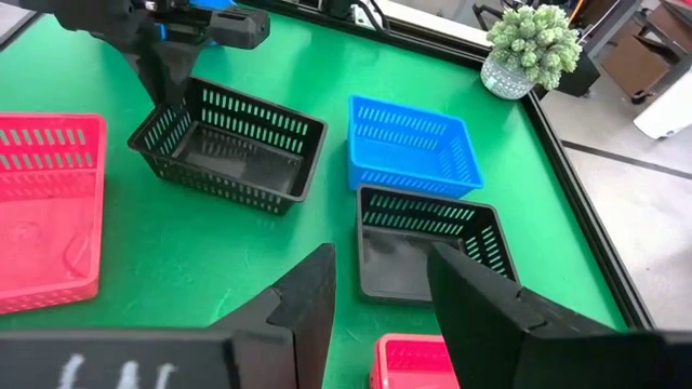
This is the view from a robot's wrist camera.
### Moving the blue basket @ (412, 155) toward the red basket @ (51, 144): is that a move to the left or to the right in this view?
left

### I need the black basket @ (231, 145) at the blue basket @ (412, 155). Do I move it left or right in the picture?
right

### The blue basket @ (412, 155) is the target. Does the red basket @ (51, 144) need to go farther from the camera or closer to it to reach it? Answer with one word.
farther

